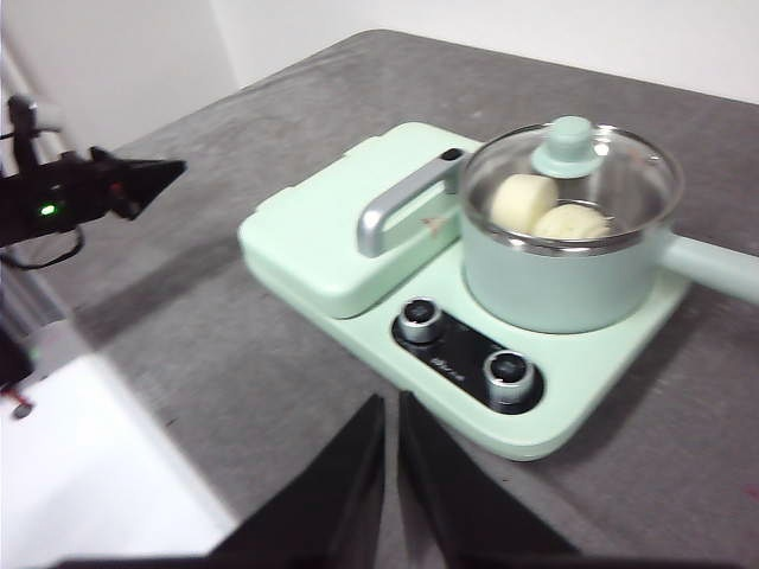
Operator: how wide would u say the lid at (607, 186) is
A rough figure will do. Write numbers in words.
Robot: ten centimetres
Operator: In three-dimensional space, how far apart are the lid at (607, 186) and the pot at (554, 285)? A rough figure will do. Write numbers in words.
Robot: ten centimetres
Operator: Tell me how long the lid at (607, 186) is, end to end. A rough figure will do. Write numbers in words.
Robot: fifteen centimetres
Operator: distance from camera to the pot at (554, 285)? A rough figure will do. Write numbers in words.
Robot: thirty-eight centimetres
